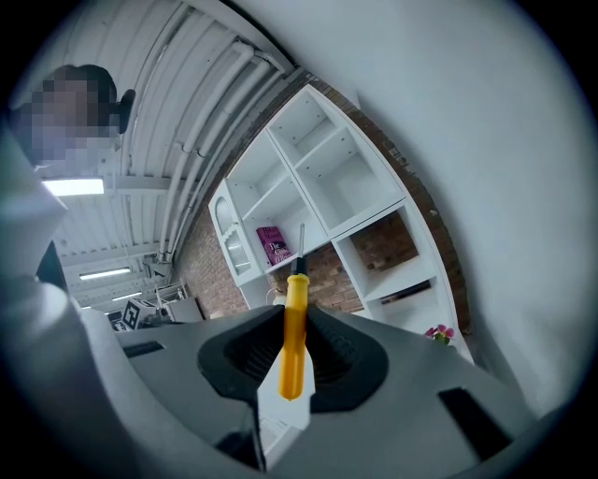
depth reading for the screwdriver at (x=294, y=337):
10 cm
depth to the spot at pixel (x=215, y=259):
165 cm
direct distance the screwdriver at (x=294, y=337)–the spot at pixel (x=211, y=185):
196 cm
the spot at pixel (x=197, y=146) range from camera:
106 cm
